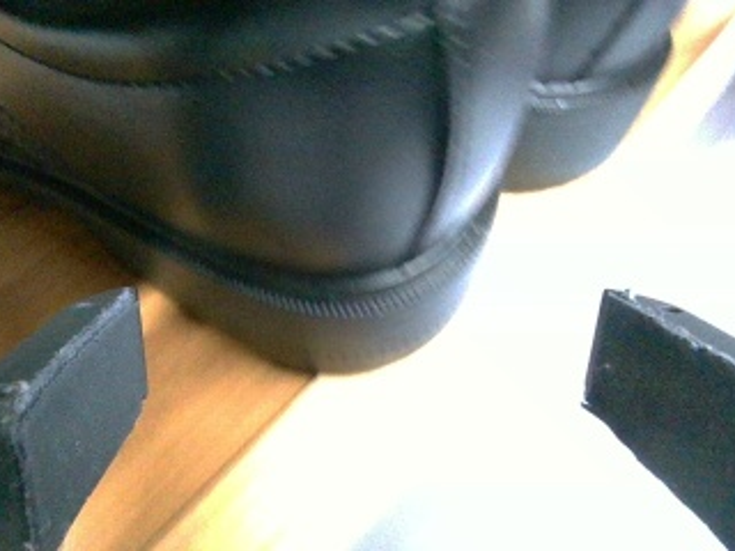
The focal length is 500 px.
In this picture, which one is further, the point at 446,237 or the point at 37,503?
the point at 446,237

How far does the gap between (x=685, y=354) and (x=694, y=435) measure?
11 millimetres

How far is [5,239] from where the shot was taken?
14.1 cm

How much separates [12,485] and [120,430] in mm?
27

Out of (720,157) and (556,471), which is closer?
(556,471)

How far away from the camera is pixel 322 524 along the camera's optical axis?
0.115 m

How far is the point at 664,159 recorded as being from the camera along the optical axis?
182mm

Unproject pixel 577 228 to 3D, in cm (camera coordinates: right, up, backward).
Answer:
(6.6, 1.5, -16.4)

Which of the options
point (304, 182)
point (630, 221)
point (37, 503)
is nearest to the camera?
point (37, 503)

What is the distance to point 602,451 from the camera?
4.74 inches

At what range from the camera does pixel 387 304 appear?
0.366 feet

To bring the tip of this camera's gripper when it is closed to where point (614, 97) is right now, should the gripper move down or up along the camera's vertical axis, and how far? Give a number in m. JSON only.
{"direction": "up", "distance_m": 0.057}

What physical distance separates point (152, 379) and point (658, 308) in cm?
11.2

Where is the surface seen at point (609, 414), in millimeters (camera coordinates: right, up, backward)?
(39, -23, -85)

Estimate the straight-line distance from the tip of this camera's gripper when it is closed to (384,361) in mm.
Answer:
22

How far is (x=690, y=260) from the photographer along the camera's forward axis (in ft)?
0.535

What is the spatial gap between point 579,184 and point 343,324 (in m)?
0.105

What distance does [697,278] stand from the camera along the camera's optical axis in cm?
15.8

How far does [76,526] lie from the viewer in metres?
0.106

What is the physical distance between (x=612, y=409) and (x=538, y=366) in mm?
50

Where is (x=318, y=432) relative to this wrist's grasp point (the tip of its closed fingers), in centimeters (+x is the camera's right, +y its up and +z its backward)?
(-1.2, -3.2, -1.0)

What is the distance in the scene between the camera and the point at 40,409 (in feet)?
0.193

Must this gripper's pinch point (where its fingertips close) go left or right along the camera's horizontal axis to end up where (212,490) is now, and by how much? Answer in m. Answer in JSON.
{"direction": "left", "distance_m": 0.035}

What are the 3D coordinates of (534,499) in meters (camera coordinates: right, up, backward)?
(0.040, -0.054, -0.125)

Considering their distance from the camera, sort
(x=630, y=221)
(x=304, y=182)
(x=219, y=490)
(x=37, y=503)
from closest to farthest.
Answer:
(x=37, y=503) < (x=304, y=182) < (x=219, y=490) < (x=630, y=221)

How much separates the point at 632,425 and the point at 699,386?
0.046ft
